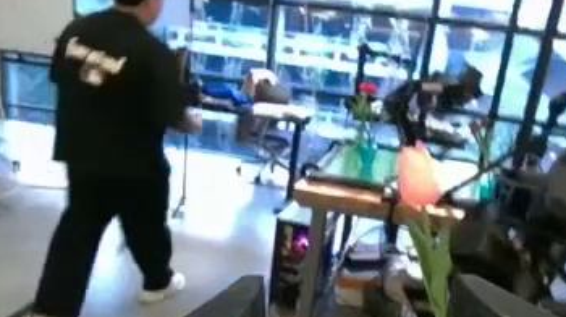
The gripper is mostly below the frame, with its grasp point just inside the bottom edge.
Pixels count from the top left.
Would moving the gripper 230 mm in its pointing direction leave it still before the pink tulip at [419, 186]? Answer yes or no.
Yes
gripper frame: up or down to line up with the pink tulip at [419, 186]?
The gripper should go down.
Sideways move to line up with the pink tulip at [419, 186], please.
7.3 cm right, roughly.
